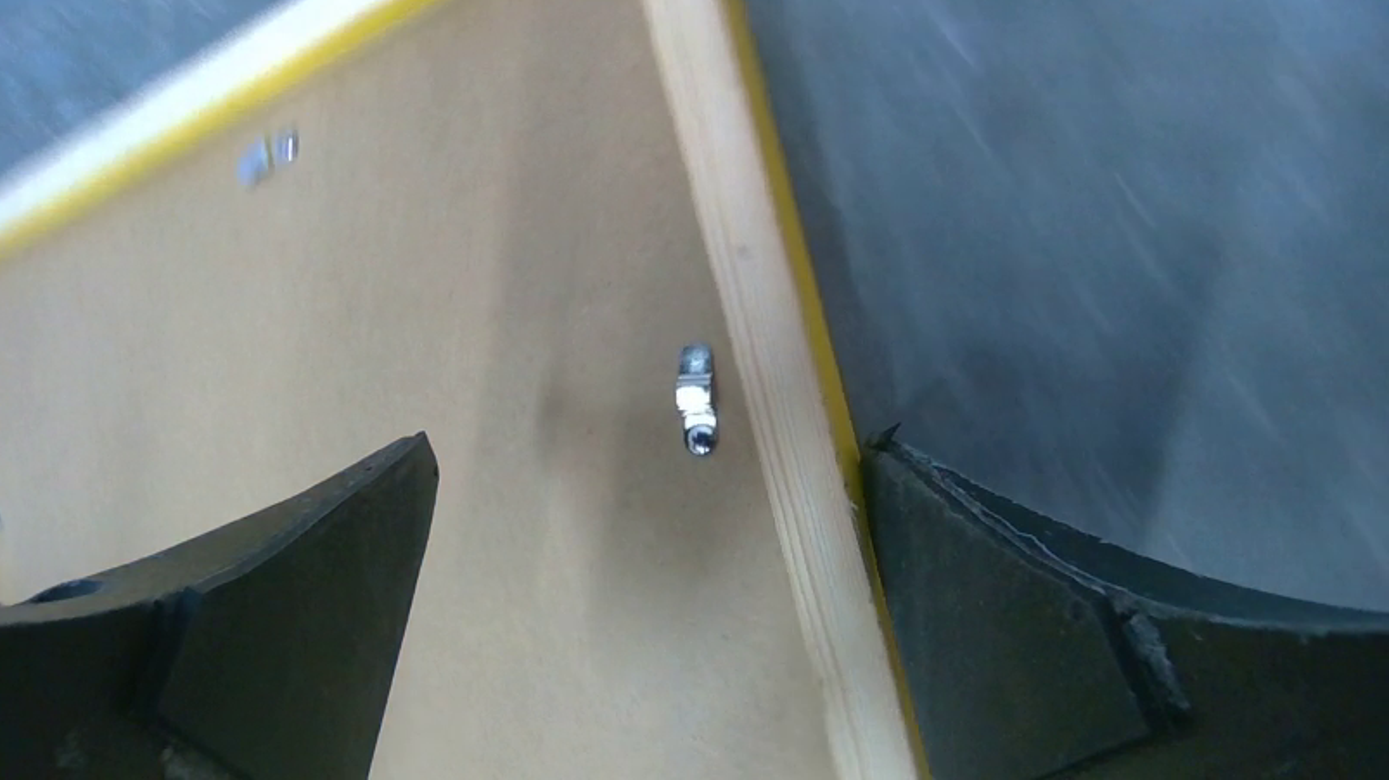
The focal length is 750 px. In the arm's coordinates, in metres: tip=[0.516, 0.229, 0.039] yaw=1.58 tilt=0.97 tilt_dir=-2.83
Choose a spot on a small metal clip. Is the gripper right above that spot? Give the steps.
Small metal clip: pixel (699, 374)
Where the gripper would land: (678, 444)
Offset right in the image ≈ 0.005 m
Offset up in the image ≈ 0.015 m
Image right, in the arm's axes = (cos(yaw), sin(yaw)) = (cos(1.58), sin(1.58)) = (-0.009, 1.000)
Image up, in the arm's axes = (-sin(yaw), cos(yaw)) = (-1.000, -0.009)
Move = offset right · image right + offset up · image up = 0.005 · (-0.009, 1.000) + 0.015 · (-1.000, -0.009) = (-0.015, 0.005) m
Target = tip + move = (0.516, 0.229) + (-0.015, 0.005) = (0.501, 0.234) m
Distance to move = √((-0.015)² + 0.005²) = 0.016 m
Lined up (within 0.02 m)? 0.016 < 0.02, so yes
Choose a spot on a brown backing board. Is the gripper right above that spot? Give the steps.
Brown backing board: pixel (448, 286)
Where the gripper would land: (678, 444)
Offset right in the image ≈ -0.064 m
Offset up in the image ≈ 0.039 m
Image right, in the arm's axes = (cos(yaw), sin(yaw)) = (cos(1.58), sin(1.58)) = (-0.009, 1.000)
Image up, in the arm's axes = (-sin(yaw), cos(yaw)) = (-1.000, -0.009)
Move = offset right · image right + offset up · image up = -0.064 · (-0.009, 1.000) + 0.039 · (-1.000, -0.009) = (-0.038, -0.064) m
Target = tip + move = (0.516, 0.229) + (-0.038, -0.064) = (0.478, 0.165) m
Distance to move = √((-0.038)² + (-0.064)²) = 0.074 m
Lined up (within 0.02 m)? 0.074 ≥ 0.02, so no
